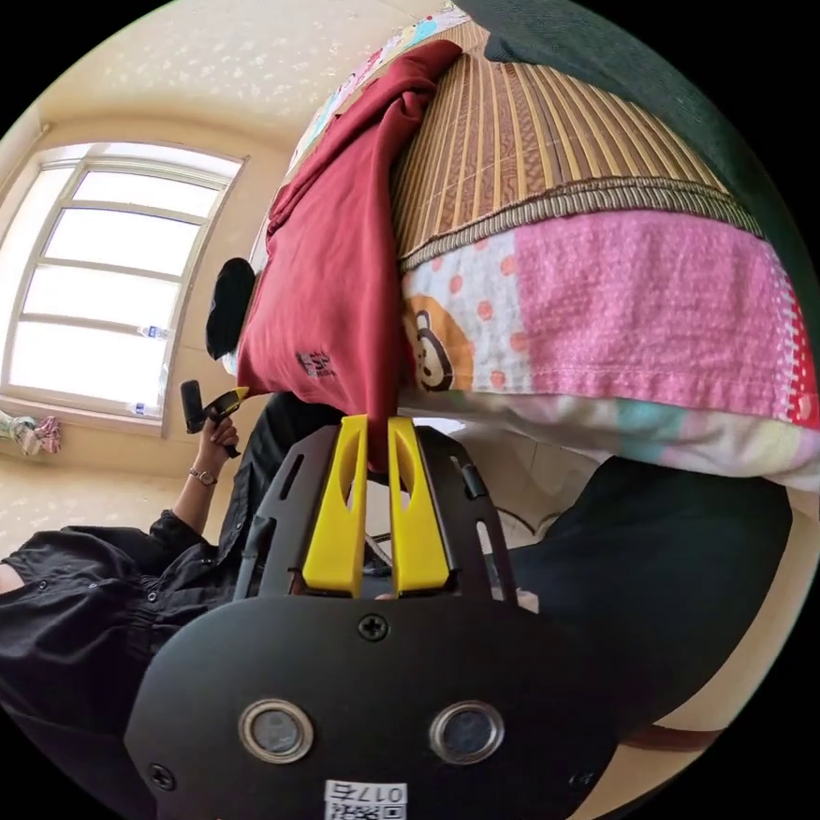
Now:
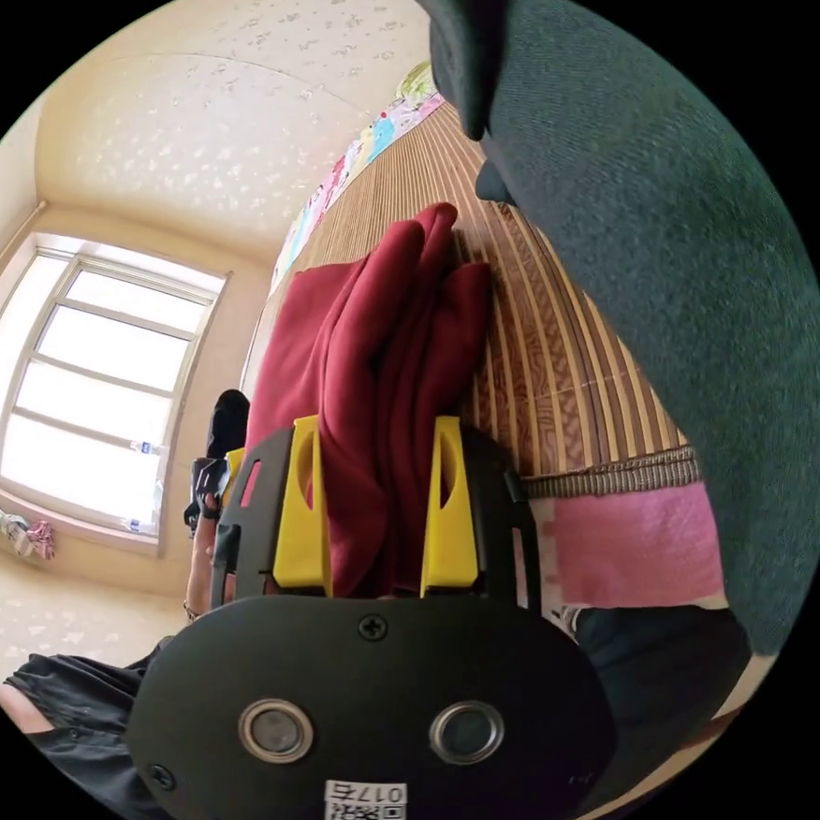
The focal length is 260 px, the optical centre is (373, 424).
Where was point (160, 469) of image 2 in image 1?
[166, 352]
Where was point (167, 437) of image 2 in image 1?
[174, 320]
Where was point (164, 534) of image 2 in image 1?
[168, 416]
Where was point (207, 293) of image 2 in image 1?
[221, 178]
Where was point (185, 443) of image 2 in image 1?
[191, 324]
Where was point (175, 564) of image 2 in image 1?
[177, 445]
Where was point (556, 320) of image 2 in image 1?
[530, 114]
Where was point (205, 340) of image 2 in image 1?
[216, 224]
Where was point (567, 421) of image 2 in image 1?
[531, 168]
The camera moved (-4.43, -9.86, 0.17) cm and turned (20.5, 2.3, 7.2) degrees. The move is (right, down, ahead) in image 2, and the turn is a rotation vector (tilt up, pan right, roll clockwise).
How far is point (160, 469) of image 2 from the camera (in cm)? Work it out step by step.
Match in image 1: (166, 352)
Lens distortion: too large to triangulate
Depth: about 137.0 cm
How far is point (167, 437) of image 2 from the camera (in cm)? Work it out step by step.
Match in image 1: (174, 320)
Lens distortion: too large to triangulate
Depth: about 143.4 cm
